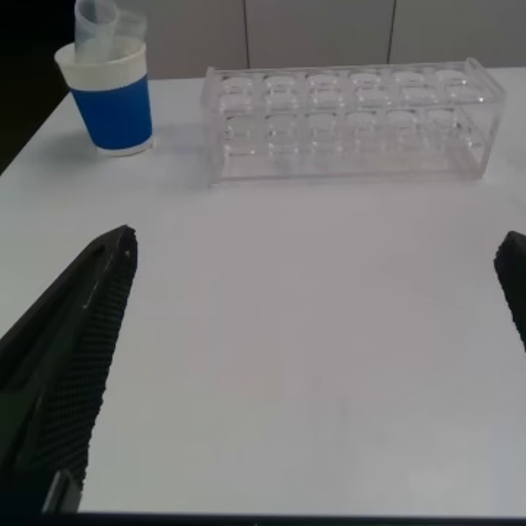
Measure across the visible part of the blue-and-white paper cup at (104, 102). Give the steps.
True span ~ 8.6 cm
Opposite edges: (101, 63), (108, 154)
Apparent span = sqrt((108 - 101)**2 + (154 - 63)**2) = 91 px
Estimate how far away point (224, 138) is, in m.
0.391
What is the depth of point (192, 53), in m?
1.264
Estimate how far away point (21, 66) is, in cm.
280.9
